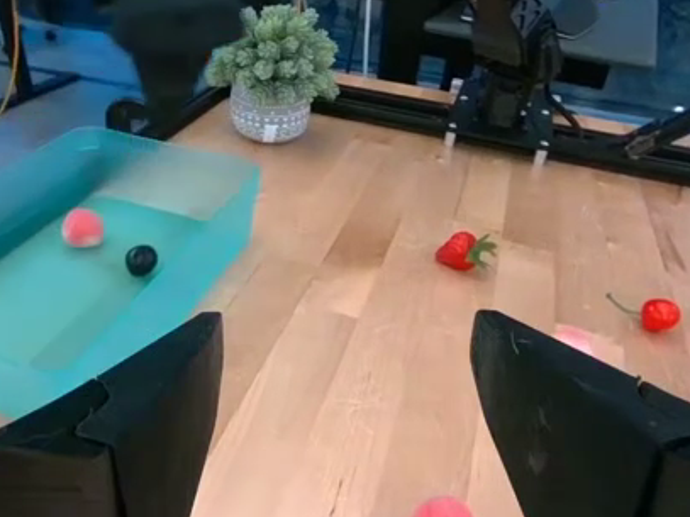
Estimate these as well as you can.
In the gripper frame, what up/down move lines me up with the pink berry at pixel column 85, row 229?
86 millimetres down
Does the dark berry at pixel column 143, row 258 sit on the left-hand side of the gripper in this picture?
yes
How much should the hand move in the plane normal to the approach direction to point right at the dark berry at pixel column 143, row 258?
132 millimetres to the left, 99 millimetres down
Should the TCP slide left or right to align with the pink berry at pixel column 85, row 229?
left
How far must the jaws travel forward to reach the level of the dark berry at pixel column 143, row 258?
302 millimetres
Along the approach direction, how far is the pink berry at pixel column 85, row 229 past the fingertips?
333 millimetres
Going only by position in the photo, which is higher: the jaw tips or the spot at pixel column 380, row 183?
the spot at pixel column 380, row 183
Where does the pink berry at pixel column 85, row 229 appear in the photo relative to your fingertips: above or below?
above
